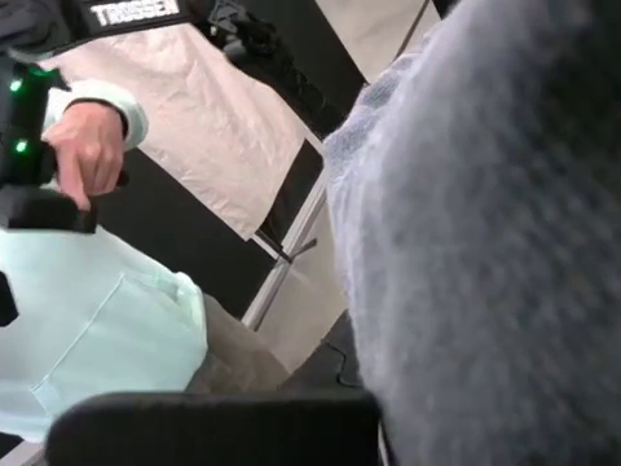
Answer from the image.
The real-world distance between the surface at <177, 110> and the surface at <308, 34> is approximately 122 cm.
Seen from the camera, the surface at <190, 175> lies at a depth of 211 cm.
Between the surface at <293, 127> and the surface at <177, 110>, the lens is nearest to the surface at <177, 110>.
